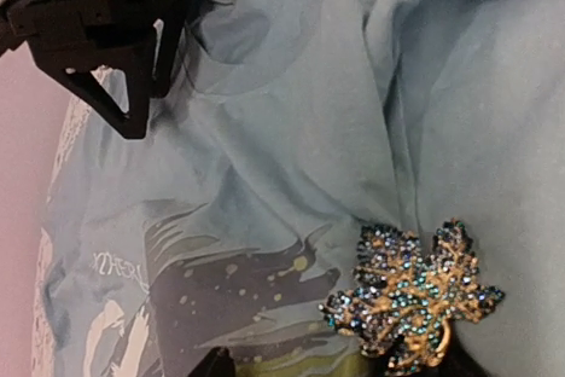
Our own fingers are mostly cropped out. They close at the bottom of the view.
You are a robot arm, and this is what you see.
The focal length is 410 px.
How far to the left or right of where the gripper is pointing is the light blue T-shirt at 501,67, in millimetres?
Right 46 millimetres.

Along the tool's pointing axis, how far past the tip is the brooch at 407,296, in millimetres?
8 millimetres.

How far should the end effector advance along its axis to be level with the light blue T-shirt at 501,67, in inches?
1.8 inches.

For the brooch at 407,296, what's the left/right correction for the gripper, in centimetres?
Right 1.7 centimetres.

